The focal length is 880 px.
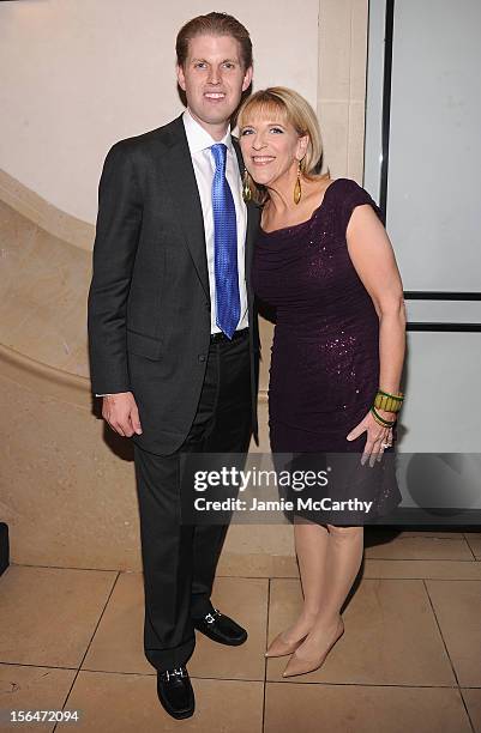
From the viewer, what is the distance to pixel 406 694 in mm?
2705

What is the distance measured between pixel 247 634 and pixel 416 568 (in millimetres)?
793

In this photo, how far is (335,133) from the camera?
3.16m

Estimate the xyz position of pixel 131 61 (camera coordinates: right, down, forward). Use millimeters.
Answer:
(-392, -1098, 3150)

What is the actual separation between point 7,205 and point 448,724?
234cm

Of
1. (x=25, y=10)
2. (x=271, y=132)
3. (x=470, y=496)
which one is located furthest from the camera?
(x=470, y=496)

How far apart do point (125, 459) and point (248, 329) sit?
2.93ft

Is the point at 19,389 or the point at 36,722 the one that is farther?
the point at 19,389

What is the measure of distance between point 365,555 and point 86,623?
1.15m

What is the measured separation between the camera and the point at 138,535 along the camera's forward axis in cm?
339

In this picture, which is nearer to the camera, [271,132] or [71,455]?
[271,132]

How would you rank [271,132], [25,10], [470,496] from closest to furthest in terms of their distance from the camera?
[271,132] < [25,10] < [470,496]

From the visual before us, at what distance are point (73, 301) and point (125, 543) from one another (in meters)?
0.96

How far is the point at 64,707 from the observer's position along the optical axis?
263cm

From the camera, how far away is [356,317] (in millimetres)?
2533

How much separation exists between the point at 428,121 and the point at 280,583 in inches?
72.9

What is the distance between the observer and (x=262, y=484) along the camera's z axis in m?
3.38

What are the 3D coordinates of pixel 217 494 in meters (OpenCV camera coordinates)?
(-0.08, 0.44, 3.04)

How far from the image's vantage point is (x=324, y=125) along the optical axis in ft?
10.3

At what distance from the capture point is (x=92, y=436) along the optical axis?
331 cm

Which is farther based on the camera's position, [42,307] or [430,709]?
[42,307]

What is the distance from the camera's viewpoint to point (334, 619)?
2.87 meters

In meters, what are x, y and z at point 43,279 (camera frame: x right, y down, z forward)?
(-0.75, -0.33, 3.32)
